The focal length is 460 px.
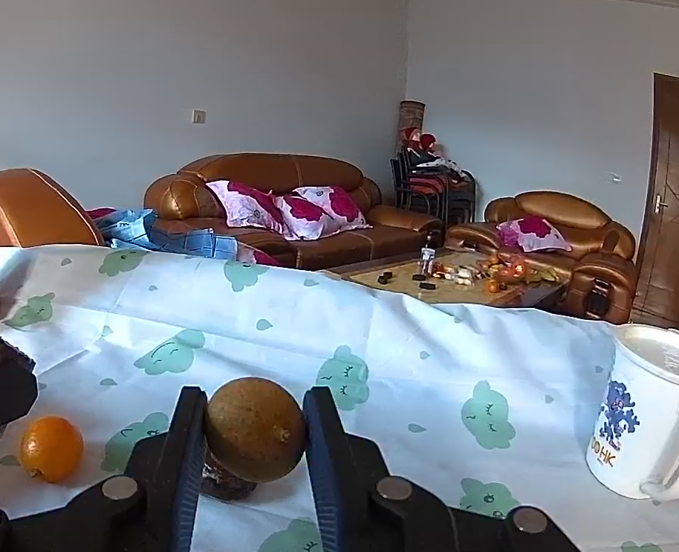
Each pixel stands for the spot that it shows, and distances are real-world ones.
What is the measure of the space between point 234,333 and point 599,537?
32.9 centimetres

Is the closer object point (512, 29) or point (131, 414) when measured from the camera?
point (131, 414)

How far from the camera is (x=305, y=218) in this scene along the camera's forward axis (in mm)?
2777

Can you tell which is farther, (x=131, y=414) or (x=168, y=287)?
(x=168, y=287)

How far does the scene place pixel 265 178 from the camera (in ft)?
9.861

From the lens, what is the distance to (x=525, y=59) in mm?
3774

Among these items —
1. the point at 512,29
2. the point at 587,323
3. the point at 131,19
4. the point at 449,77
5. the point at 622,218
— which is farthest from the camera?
the point at 449,77

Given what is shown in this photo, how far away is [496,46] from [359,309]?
14.673 ft

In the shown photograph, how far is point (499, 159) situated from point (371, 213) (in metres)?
1.541

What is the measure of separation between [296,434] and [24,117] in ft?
8.681

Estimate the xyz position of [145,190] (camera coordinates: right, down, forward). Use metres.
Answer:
(-1.206, -0.550, 2.649)

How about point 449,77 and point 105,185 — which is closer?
point 105,185

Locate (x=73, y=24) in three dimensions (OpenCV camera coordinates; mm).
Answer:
(-1449, -1478, 2004)

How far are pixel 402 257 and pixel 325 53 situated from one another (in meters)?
1.903

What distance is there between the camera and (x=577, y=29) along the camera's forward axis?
3395 mm

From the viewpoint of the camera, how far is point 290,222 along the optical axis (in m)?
2.682

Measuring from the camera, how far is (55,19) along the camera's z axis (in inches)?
75.07

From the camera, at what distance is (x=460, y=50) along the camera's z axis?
4.153m

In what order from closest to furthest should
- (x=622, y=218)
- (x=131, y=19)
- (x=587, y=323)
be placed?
(x=587, y=323) → (x=131, y=19) → (x=622, y=218)

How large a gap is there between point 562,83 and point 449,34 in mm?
1300

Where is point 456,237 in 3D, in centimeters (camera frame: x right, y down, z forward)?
(91.8, -29.4, 347.4)

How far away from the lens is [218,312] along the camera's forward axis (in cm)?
40.1

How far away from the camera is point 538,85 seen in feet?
12.303
